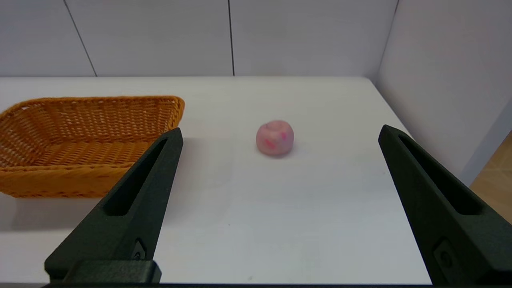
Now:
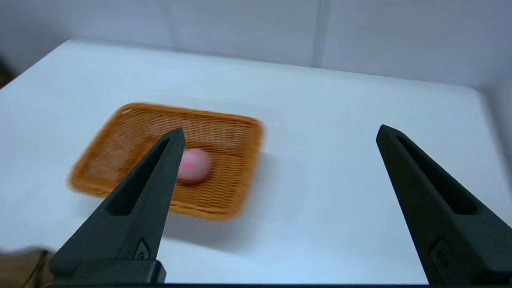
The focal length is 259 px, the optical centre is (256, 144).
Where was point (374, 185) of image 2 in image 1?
[305, 143]
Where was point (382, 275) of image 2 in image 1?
[328, 211]
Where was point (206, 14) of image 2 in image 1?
[123, 25]
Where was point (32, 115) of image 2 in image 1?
out of view
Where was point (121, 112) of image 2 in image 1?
[16, 106]
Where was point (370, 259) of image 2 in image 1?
[313, 200]
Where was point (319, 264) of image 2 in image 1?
[262, 215]
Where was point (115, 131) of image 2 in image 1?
[6, 125]
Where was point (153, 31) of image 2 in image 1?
[66, 49]
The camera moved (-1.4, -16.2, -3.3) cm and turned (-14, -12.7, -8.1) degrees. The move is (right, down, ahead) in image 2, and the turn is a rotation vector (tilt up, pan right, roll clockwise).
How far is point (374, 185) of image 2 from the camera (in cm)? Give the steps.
Match in image 1: (305, 143)
Lens distortion: small
With the camera's turn undone = (305, 143) rotated by (14, 12.7, 8.1) degrees = (375, 88)
Parallax in y = 88 − 185 = -97 px
Pixels from centre = 88 − 144 = -56 px
Depth = (focal length × move down − pixels from centre × move ahead) ÷ parallax = (259 × (-16.2) − (-56) × (-3.3)) ÷ (-97) = (-4195.8 − 184.8) ÷ (-97) = -4380.6 ÷ (-97) = 45.2 cm
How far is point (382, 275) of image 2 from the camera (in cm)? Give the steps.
Match in image 1: (328, 211)
Lens distortion: small
With the camera's turn undone = (328, 211) rotated by (14, 12.7, 8.1) degrees = (384, 163)
Parallax in y = 163 − 275 = -112 px
Pixels from centre = 163 − 144 = 19 px
Depth = (focal length × move down − pixels from centre × move ahead) ÷ parallax = (259 × (-16.2) − 19 × (-3.3)) ÷ (-112) = (-4195.8 − (-62.7)) ÷ (-112) = -4133.1 ÷ (-112) = 36.9 cm
